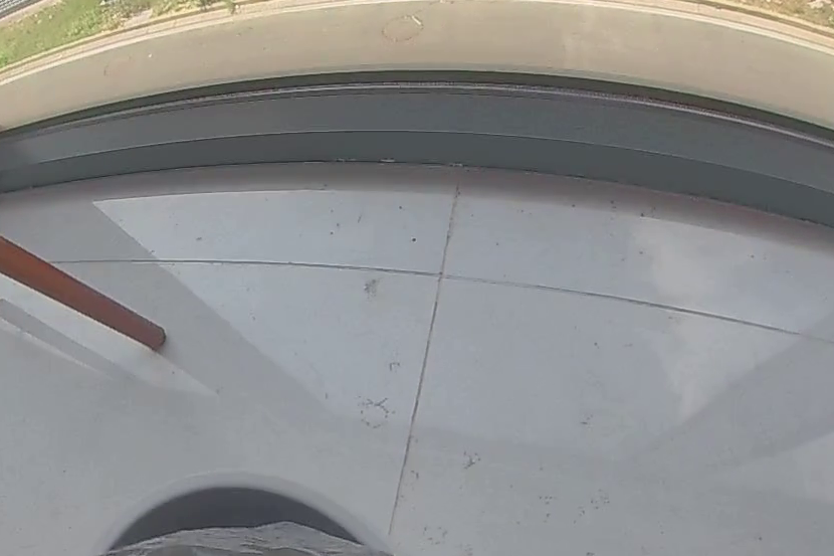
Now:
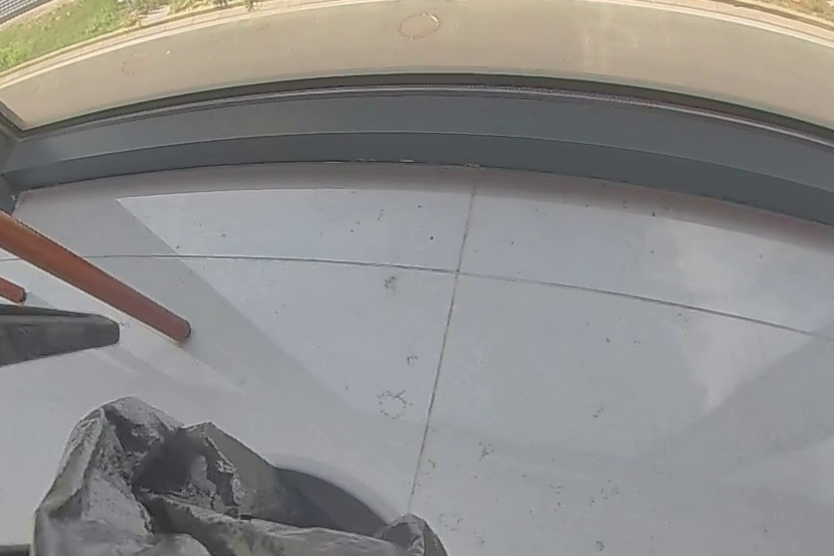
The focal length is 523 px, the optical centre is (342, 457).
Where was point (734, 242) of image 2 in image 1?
[722, 243]
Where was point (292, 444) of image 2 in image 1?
[270, 453]
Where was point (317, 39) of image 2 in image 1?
[295, 38]
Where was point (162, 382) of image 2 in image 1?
[137, 389]
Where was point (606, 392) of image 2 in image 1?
[594, 397]
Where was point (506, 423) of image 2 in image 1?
[492, 431]
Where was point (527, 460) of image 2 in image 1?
[513, 469]
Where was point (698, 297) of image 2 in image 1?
[687, 299]
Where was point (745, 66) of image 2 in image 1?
[733, 64]
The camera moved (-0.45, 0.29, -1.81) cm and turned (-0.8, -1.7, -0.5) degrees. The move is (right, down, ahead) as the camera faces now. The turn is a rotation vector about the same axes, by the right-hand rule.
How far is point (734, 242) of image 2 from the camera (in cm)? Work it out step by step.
Match in image 1: (722, 243)
Lens distortion: too large to triangulate
Estimated depth ≈ 44.8 cm
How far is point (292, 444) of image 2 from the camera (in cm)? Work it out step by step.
Match in image 1: (270, 453)
Lens distortion: small
With the camera's turn undone = (270, 453) rotated by (0.8, 1.7, 0.5) degrees = (286, 445)
Shift in x = 286 − 292 = -6 px, too small to triangulate
Estimated depth ≈ 55.3 cm
